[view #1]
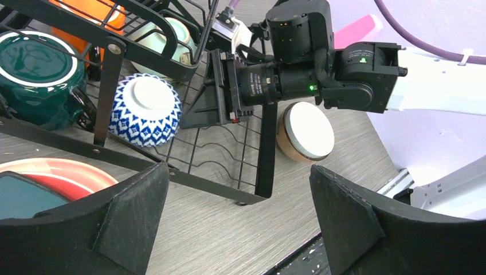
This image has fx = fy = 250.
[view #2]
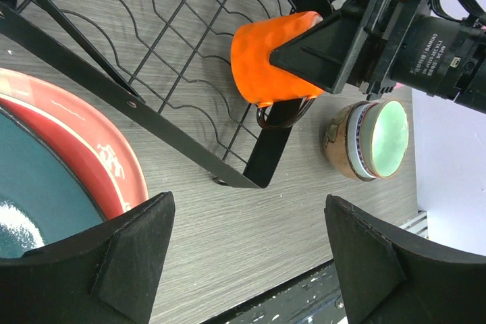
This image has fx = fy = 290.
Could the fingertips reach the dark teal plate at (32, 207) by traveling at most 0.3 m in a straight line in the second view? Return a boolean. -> true
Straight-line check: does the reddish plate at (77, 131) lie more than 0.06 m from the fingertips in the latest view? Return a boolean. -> true
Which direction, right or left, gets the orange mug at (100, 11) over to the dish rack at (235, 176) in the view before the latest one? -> right
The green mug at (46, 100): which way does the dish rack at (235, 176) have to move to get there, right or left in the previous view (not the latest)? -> left
